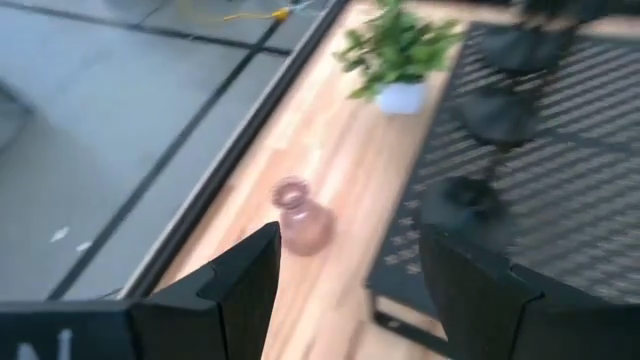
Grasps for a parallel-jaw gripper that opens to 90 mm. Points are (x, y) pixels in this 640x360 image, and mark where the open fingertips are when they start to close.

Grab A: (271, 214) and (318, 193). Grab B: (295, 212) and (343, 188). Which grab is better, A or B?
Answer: A

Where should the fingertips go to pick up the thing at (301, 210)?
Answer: [[273, 225], [324, 202]]

